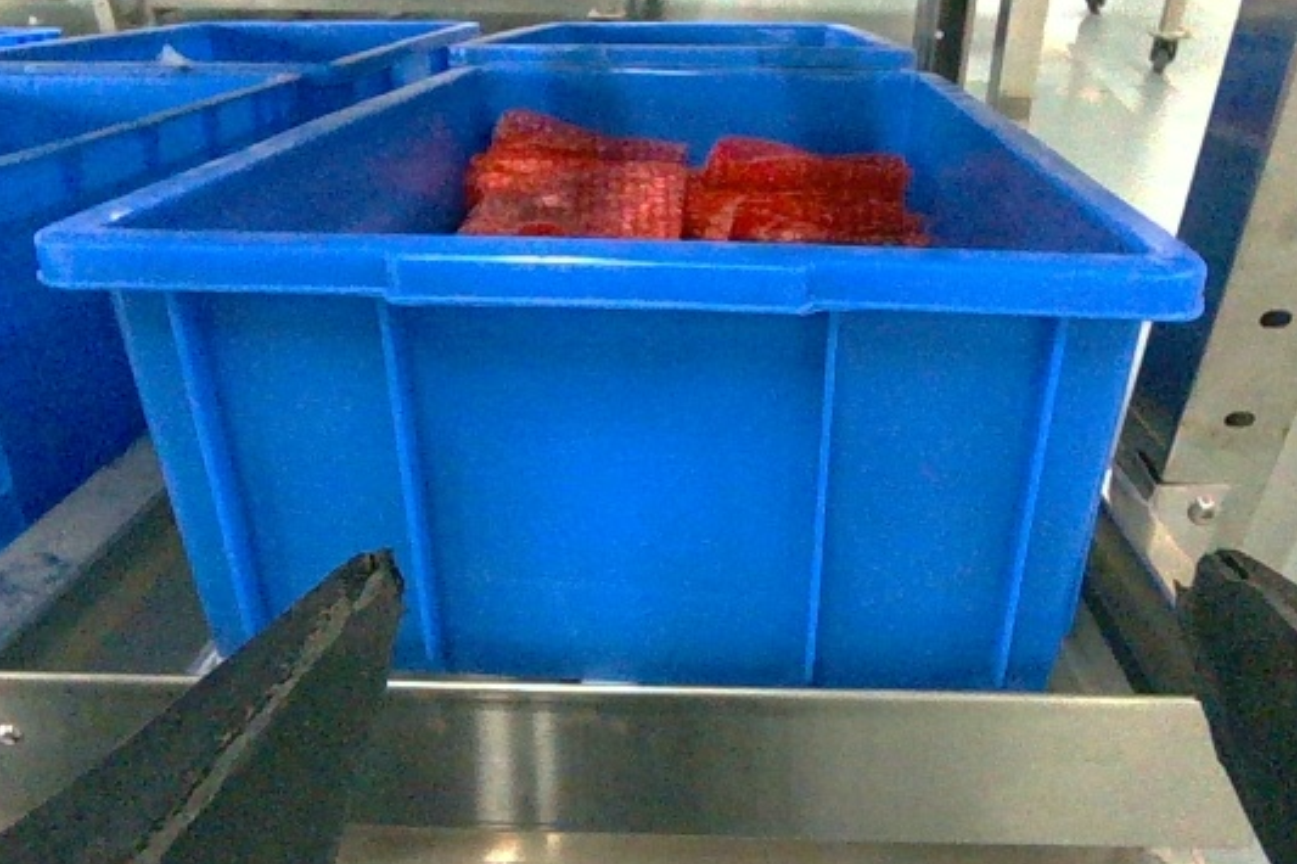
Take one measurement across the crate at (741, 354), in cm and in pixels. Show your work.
True size ~ 30.9 cm
Opposite edges: (128, 342), (1137, 362)
Size in pixels = sqrt((1137 - 128)**2 + (362 - 342)**2) = 1009 px
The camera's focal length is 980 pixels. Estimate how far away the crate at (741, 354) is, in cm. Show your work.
Distance = focal length * true size / size in pixels = 980 * 30.9 / 1009 = 30.0 cm
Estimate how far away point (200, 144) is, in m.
0.571
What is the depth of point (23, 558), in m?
0.384
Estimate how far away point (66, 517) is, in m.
0.410
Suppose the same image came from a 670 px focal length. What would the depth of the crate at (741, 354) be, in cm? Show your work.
Distance = focal length * true size / size in pixels = 670 * 30.9 / 1009 = 20.5 cm
